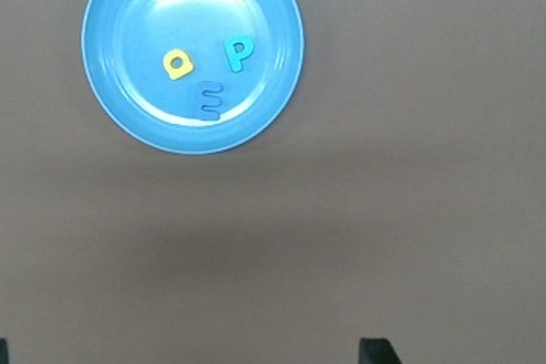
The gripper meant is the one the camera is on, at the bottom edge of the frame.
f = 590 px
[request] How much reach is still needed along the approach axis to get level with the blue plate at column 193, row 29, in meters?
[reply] 0.389 m
